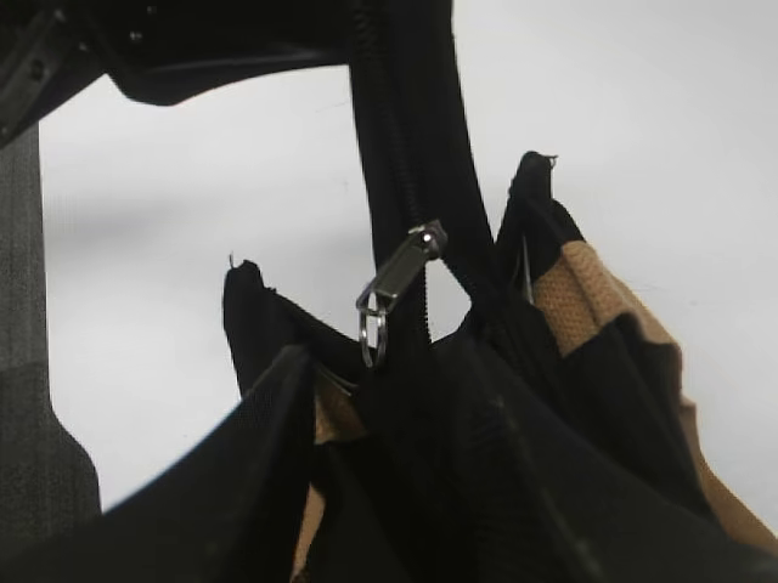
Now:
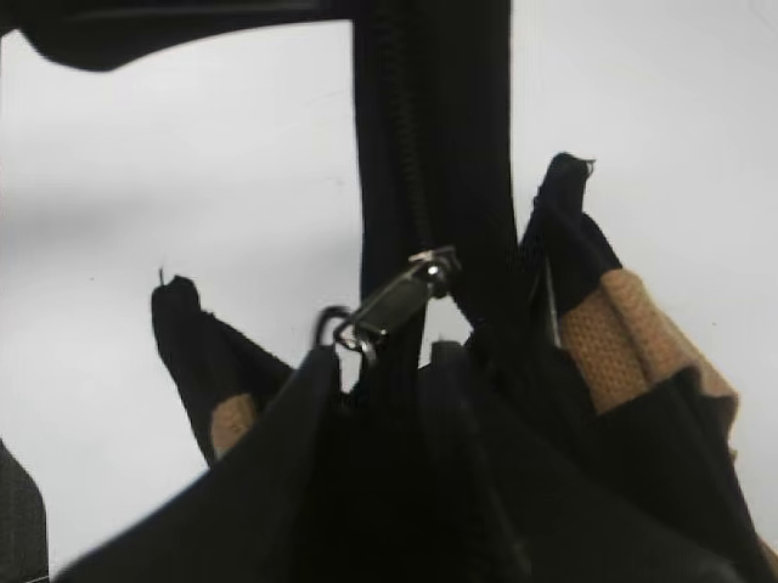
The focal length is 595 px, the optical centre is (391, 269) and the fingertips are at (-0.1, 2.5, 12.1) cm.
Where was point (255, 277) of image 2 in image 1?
[280, 269]
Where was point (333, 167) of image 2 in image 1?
[340, 170]
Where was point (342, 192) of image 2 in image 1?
[348, 191]
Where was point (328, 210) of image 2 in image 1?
[339, 208]
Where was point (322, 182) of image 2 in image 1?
[333, 183]
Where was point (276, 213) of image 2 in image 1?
[295, 212]
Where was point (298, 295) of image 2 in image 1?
[317, 284]
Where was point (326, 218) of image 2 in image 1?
[338, 214]
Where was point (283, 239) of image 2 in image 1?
[302, 235]
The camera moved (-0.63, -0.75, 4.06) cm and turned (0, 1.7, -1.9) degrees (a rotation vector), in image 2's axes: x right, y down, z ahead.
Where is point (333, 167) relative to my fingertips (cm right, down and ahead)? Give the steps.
Same point in image 1: (340, 170)
Lens distortion: small
With the camera's turn undone = (340, 170) rotated by (0, -1.7, 1.9) degrees = (325, 168)
Parallax in x = 325 − 333 = -8 px, too small to triangulate
Depth by eye ≈ 36.6 cm
Right of the camera = (x − centre x) × depth / focal length = (333 − 391) × 36.6 / 595 = -3.6 cm
Down from the camera = (y − centre y) × depth / focal length = (167 − 269) × 36.6 / 595 = -6.3 cm
Offset = (right, down, depth) − fingertips = (-3.6, -6.3, 36.6) − (-0.1, 2.5, 12.1) = (-3.5, -8.8, 24.5) cm
Between the fingers? no
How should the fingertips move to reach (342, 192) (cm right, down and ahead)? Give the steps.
Same point in image 1: (348, 191)
Lens distortion: small
With the camera's turn undone = (348, 191) rotated by (0, -1.7, 1.9) degrees = (333, 189)
Parallax in x = 333 − 342 = -9 px, too small to triangulate
Depth by eye ≈ 35.8 cm
Right of the camera = (x − centre x) × depth / focal length = (342 − 391) × 35.8 / 595 = -2.9 cm
Down from the camera = (y − centre y) × depth / focal length = (192 − 269) × 35.8 / 595 = -4.6 cm
Offset = (right, down, depth) − fingertips = (-2.9, -4.6, 35.8) − (-0.1, 2.5, 12.1) = (-2.8, -7.1, 23.7) cm
Between the fingers? no
